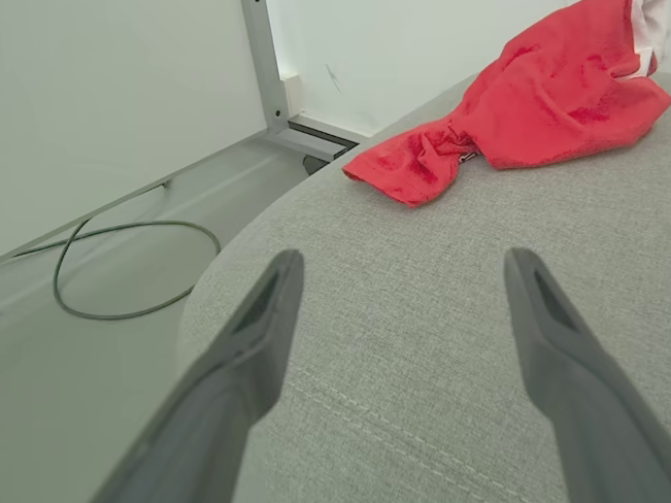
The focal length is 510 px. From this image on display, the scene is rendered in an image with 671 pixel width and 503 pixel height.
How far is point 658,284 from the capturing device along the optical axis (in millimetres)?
241

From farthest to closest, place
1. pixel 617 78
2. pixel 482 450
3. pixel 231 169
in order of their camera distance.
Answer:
pixel 231 169
pixel 617 78
pixel 482 450

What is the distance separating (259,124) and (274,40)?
181 mm

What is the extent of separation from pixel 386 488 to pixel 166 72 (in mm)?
850

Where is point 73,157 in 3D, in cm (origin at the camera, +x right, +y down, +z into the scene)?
(-41.0, -14.9, 83.7)

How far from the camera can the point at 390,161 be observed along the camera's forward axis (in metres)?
0.341

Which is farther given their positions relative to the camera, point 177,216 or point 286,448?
point 177,216

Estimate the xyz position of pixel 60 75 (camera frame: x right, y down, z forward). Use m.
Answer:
(-0.403, -0.260, 0.780)

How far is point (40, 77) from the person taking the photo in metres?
0.762

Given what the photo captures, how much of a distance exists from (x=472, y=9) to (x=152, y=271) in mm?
694

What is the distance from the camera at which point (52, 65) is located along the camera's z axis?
0.768 m

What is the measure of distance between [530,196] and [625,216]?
0.059 metres

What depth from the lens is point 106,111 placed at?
33.38 inches

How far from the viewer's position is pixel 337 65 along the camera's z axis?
100.4 centimetres

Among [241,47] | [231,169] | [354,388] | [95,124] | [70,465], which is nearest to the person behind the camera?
[354,388]

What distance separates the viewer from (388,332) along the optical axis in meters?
0.266

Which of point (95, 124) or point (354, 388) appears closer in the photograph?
point (354, 388)

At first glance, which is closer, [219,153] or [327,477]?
[327,477]

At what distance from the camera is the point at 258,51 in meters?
1.002

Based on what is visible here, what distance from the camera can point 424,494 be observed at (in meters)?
0.217

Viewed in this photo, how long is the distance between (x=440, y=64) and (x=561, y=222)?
2.091ft

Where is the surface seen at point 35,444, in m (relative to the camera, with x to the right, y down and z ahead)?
(-0.372, 0.242, 0.662)

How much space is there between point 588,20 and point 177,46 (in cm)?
72.0
